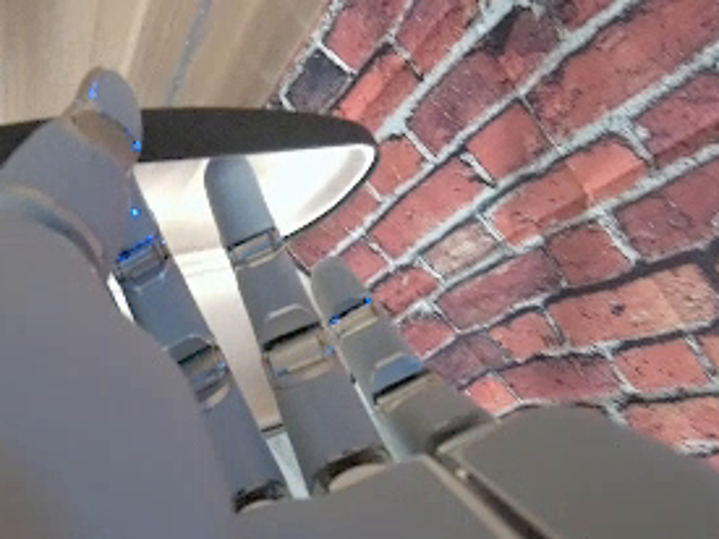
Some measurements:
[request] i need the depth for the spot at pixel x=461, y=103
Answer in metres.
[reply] Roughly 0.73 m from the viewpoint.
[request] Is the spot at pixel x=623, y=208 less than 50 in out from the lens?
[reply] Yes.
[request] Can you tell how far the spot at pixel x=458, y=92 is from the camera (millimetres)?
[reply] Estimated at 730 mm.
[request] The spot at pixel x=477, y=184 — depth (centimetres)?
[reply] 78 cm from the camera.
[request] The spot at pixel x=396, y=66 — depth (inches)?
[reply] Close to 29 in.
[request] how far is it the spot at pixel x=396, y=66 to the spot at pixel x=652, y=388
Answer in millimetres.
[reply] Straight line: 437 mm.
